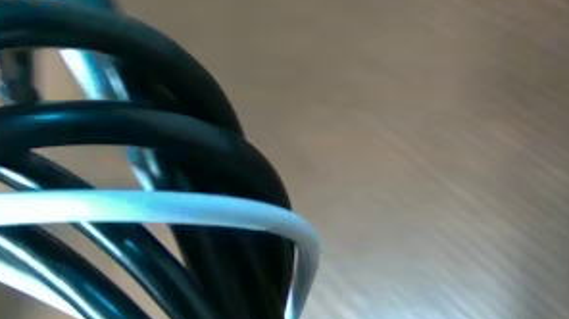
[request] The surface at column 498, row 256 and the surface at column 158, row 166: distance? Round it. Don't use digits.
[reply] nineteen centimetres
[request] When you look at this picture and think about how far things are from the camera, which would you say is nearer, the surface at column 212, row 33 or the surface at column 348, row 79?
[reply] the surface at column 348, row 79
[request] How far is the surface at column 498, row 256 from me, looking through this camera? Round it. Don't use digits.
[reply] twenty-four centimetres
[request] Calculate the distance from the surface at column 529, row 0 to the surface at column 212, row 33. Round it. Don't use digits.
[reply] eighteen centimetres
[request] camera to the surface at column 529, row 0 distance pls
Round it. Don't use digits.
[reply] twenty-six centimetres
